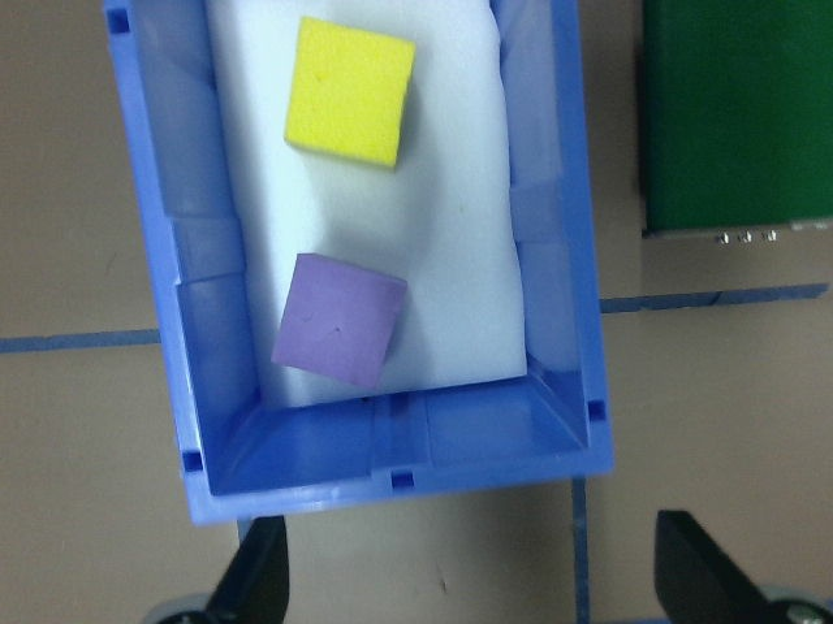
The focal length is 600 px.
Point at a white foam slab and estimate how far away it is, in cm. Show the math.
Position in the image: (430, 224)
Opposite edges: (237, 205), (508, 172)
Size in pixels = √((508 − 237)² + (205 − 172)²) = 273 px
True size ≈ 13.9 cm
Depth = focal length × true size ÷ size in pixels = 600 × 13.9 ÷ 273 = 30.5 cm
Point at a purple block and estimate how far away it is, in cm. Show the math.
Position in the image: (342, 308)
Opposite edges: (324, 373), (353, 267)
Size in pixels = √((353 − 324)² + (373 − 267)²) = 110 px
True size ≈ 5.0 cm
Depth = focal length × true size ÷ size in pixels = 600 × 5.0 ÷ 110 = 27.3 cm
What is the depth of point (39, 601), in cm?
37.5
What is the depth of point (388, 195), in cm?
30.8
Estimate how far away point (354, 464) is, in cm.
25.0
